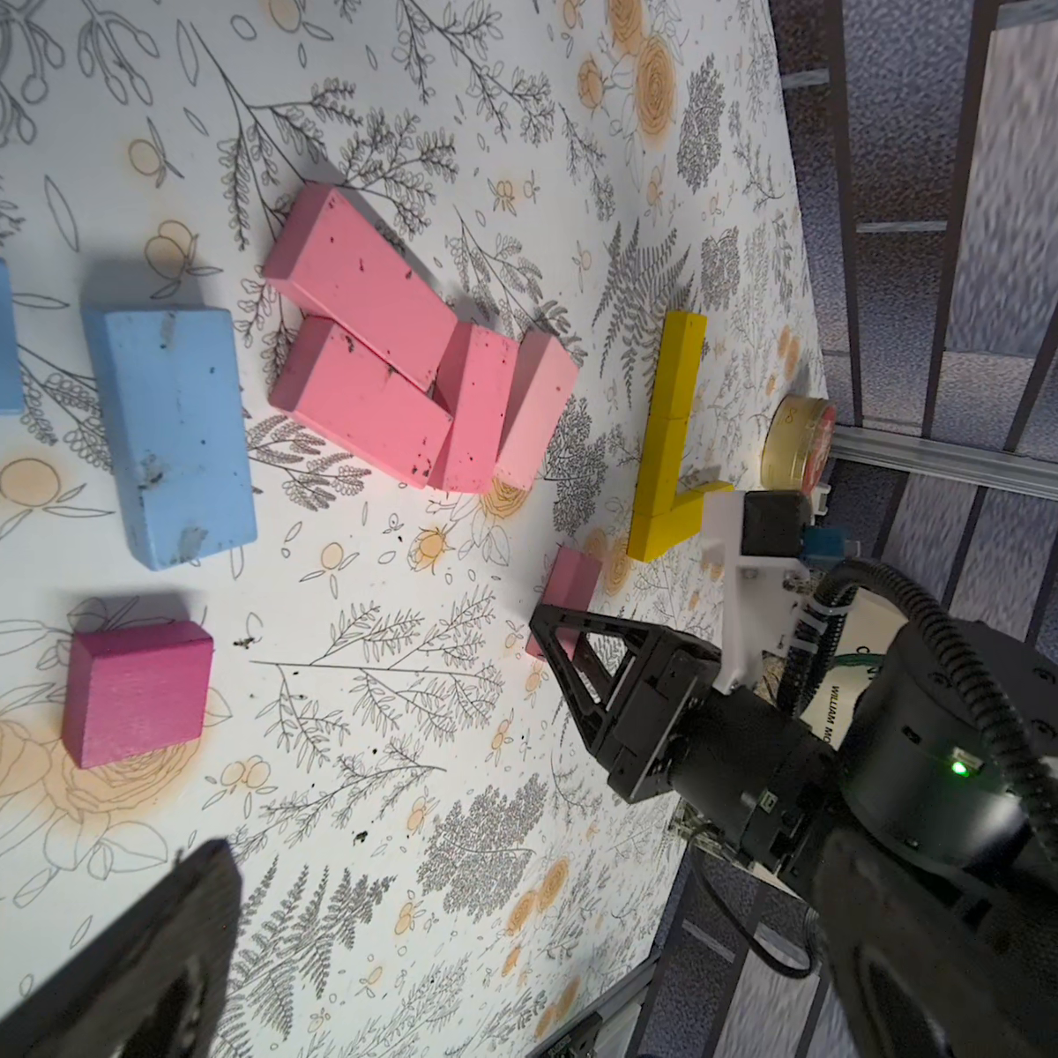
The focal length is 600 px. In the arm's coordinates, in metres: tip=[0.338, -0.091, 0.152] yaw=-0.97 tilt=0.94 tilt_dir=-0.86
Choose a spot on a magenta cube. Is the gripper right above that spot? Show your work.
Magenta cube: at (137, 693)
Where the gripper would land: (146, 610)
Offset right in the image ≈ -0.011 m
Offset up in the image ≈ -0.013 m
Image right, in the arm's axes = (cos(yaw), sin(yaw)) = (cos(-0.97), sin(-0.97)) = (0.565, -0.825)
Image up, in the arm's axes = (-sin(yaw), cos(yaw)) = (0.825, 0.565)
Move = offset right × image right + offset up × image up = -0.011 × (0.565, -0.825) + (-0.013) × (0.825, 0.565) = (-0.017, 0.002) m
New position = tip + move = (0.338, -0.091) + (-0.017, 0.002) = (0.321, -0.089) m
Distance to move = √((-0.017)² + 0.002²) = 0.017 m
Lined up (within 0.02 m)? 0.017 < 0.02, so yes
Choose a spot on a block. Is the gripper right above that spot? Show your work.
Block: at (573, 576)
Where the gripper would land: (146, 610)
Offset right in the image ≈ 0.202 m
Offset up in the image ≈ -0.066 m, ignoring height (the point only appears above the landing spot because of the viewpoint)
Image right, in the arm's axes = (cos(yaw), sin(yaw)) = (cos(-0.97), sin(-0.97)) = (0.565, -0.825)
Image up, in the arm's axes = (-sin(yaw), cos(yaw)) = (0.825, 0.565)
Move = offset right × image right + offset up × image up = 0.202 × (0.565, -0.825) + (-0.066) × (0.825, 0.565) = (0.060, -0.204) m
New position = tip + move = (0.338, -0.091) + (0.060, -0.204) = (0.398, -0.295) m
Distance to move = √(0.060² + (-0.204)²) = 0.213 m
Lined up (within 0.02 m)? 0.213 ≥ 0.02, so no
